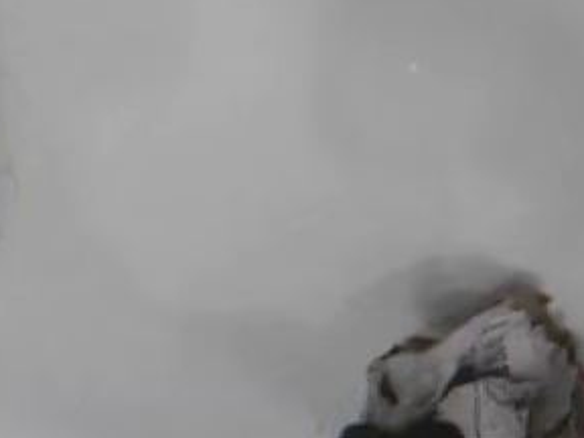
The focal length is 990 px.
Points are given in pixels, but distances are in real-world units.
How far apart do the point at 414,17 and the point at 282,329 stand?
4.5 centimetres

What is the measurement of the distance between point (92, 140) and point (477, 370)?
5.5 centimetres

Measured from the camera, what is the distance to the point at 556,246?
0.125 meters

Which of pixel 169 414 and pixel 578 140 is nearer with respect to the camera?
pixel 578 140

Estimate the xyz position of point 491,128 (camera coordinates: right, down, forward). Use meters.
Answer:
(0.024, -0.011, 0.120)

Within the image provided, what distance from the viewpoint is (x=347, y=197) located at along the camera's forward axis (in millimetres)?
125

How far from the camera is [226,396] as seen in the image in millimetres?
138

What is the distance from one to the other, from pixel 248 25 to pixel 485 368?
5.0 centimetres

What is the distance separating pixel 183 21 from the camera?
11.7 centimetres

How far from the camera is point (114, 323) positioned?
134 millimetres

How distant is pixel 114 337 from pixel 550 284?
58 mm

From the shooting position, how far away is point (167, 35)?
0.118 metres

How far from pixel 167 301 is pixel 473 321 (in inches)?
1.58

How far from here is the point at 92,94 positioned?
0.122 metres

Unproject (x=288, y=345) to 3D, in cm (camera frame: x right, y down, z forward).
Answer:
(0.0, 1.7, 13.4)

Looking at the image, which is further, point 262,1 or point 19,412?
point 19,412

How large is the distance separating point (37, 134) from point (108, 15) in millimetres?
18

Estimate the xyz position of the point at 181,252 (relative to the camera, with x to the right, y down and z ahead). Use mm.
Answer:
(-14, 4, 129)

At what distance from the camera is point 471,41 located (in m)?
0.115

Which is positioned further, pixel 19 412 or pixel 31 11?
pixel 19 412

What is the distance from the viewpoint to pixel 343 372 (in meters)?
0.135
